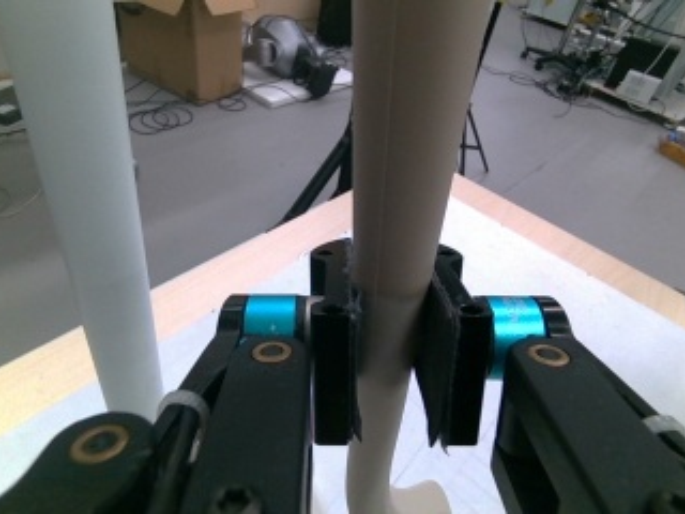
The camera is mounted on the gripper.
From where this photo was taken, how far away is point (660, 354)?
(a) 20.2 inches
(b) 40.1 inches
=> a
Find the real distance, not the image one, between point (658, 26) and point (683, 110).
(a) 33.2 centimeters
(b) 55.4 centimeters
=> b
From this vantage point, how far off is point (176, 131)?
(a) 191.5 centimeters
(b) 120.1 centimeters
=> a
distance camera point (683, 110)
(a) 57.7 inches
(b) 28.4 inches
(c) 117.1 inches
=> c
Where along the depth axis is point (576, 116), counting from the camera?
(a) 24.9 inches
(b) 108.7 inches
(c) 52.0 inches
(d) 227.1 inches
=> b
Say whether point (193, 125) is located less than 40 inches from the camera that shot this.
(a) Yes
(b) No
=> b
